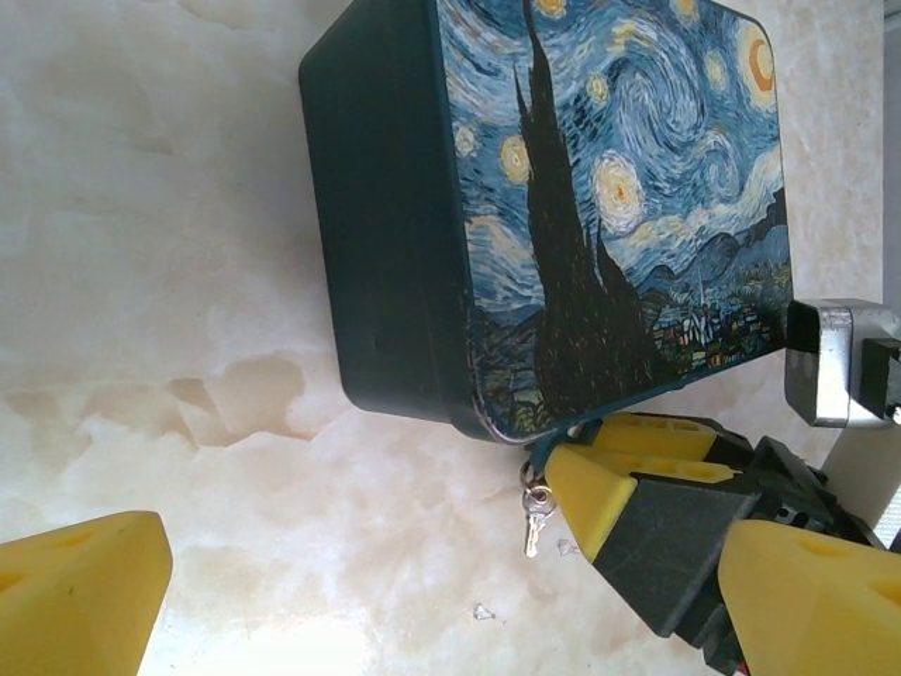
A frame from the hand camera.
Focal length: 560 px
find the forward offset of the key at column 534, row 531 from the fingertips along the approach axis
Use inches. Approx. 4.3 in.
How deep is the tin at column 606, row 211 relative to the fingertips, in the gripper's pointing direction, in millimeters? Something like 85 mm.
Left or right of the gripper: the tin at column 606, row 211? Hmm, right.
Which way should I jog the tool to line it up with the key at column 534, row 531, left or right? For the key at column 534, row 531, it's right.
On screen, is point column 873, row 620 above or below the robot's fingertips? Point column 873, row 620 appears below the robot's fingertips in the photo.
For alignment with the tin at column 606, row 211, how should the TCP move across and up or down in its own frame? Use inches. Go 1.7 in right and 1.5 in up.
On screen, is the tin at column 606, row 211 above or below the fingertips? In the picture, the tin at column 606, row 211 is above the fingertips.
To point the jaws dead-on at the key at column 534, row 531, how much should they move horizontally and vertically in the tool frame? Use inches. You'd move 1.5 in right and 4.1 in down.
